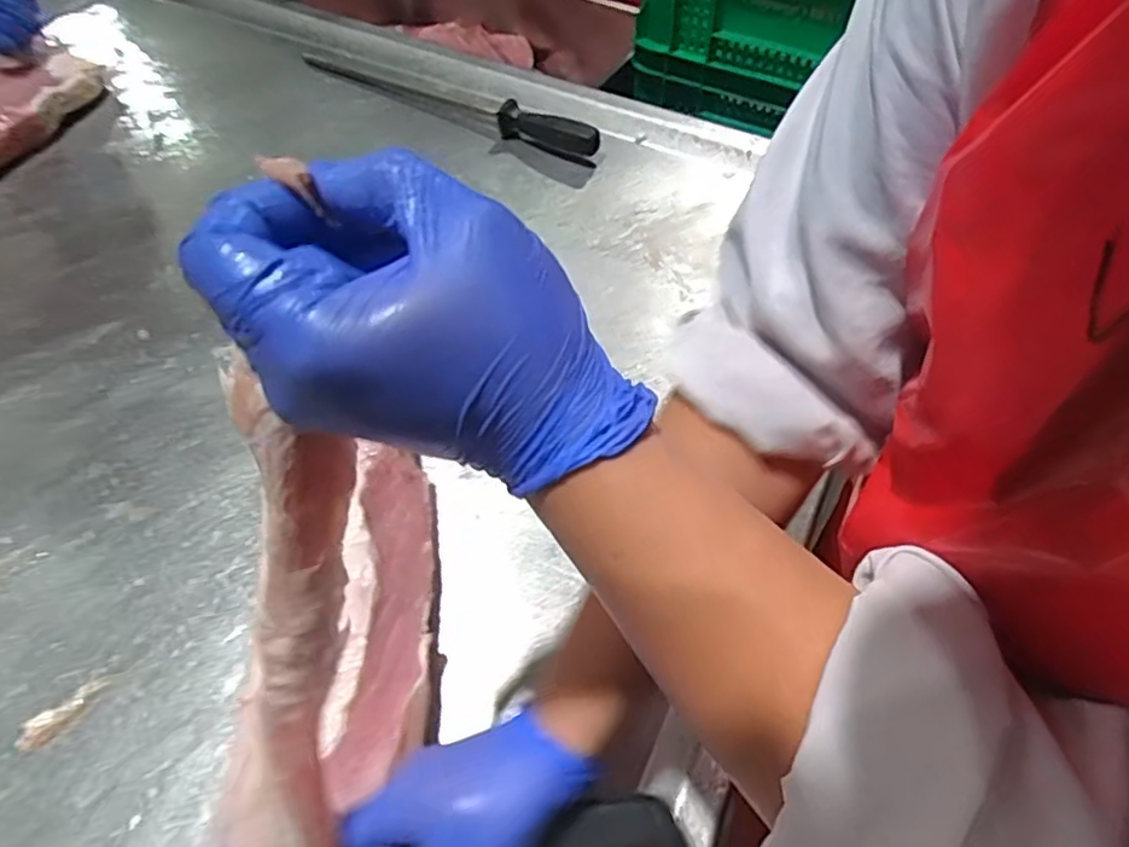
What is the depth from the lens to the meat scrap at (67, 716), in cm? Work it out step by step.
Opposite edges: (15, 745), (109, 686)
Actual size across the line of sight ≈ 6.8 cm
Size in the image = √((109 - 15)² + (745 - 686)²) = 111 px
Focal length ≈ 720 px
Depth = focal length × actual size / size in the image = 720 × 6.8 / 111 = 44.1 cm
